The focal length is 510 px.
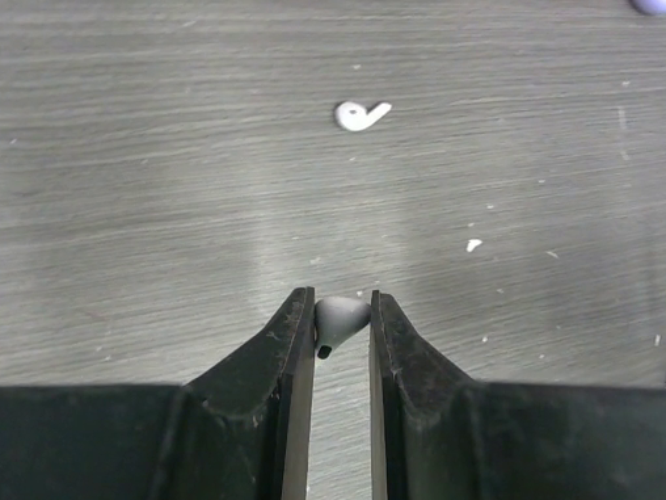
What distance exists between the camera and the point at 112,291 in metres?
0.259

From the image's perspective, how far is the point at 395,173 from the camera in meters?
0.306

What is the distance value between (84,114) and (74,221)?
5.2 centimetres

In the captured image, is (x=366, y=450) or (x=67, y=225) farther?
(x=366, y=450)

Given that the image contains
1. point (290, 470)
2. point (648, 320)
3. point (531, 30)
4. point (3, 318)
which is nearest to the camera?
point (290, 470)

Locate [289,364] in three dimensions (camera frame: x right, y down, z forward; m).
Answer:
(-0.008, 0.020, 0.091)

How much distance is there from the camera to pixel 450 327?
1.066 ft

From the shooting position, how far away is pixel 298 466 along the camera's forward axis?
0.086 meters

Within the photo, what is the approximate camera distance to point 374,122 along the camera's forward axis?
0.983 feet

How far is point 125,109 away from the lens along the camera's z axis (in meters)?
0.256

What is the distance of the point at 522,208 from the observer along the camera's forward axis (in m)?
0.337

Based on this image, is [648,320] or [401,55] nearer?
[401,55]

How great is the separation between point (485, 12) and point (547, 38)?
1.96 inches

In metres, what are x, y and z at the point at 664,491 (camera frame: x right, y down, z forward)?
(0.020, 0.015, 0.030)

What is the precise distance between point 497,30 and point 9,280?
310 millimetres

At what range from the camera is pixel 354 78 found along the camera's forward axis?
0.963 feet

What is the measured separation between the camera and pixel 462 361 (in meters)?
0.329

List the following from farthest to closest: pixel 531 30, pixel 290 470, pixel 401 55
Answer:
1. pixel 531 30
2. pixel 401 55
3. pixel 290 470

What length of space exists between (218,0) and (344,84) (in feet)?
0.261

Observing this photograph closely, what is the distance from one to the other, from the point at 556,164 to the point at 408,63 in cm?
12.6

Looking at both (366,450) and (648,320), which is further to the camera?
(648,320)

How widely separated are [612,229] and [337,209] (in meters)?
0.211

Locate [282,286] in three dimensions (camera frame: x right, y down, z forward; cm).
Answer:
(-2.8, 2.0, 28.8)
